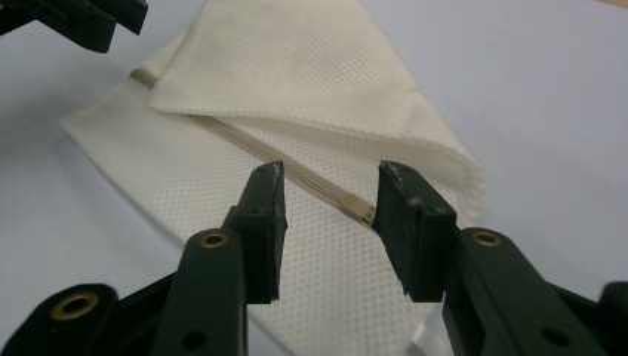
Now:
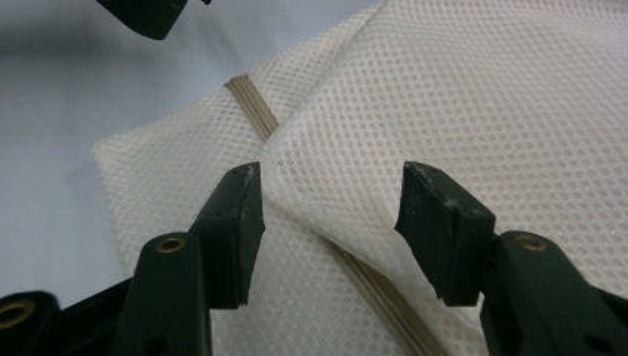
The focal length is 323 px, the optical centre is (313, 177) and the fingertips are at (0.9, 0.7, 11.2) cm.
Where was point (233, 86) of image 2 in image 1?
[135, 75]
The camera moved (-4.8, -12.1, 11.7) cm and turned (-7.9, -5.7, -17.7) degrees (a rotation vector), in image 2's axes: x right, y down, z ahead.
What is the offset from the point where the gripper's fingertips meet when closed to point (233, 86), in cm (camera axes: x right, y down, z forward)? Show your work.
In image 1: (135, 75)
Lens distortion: small
Corrected for the turn = (135, 75) rotated by (7.9, 5.7, 17.7) degrees = (211, -17)
Parallax in y = -17 - 86 = -103 px
Pixels from centre = -17 - 177 = -194 px
Depth = (focal length * move down - pixels from centre * move ahead) / parallax = (323 * (-12.1) - (-194) * 11.7) / (-103) = (-3908.3 - (-2269.8)) / (-103) = -1638.5 / (-103) = 15.9 cm
Right of the camera = (x - centre x) * depth / focal length = (233 - 313) * 15.9 / 323 = -3.9 cm
Down from the camera = (y - centre y) * depth / focal length = (86 - 177) * 15.9 / 323 = -4.5 cm
Offset = (right, down, depth) - fingertips = (-3.9, -4.5, 15.9) - (0.9, 0.7, 11.2) = (-4.8, -5.2, 4.7) cm
Between the fingers? no
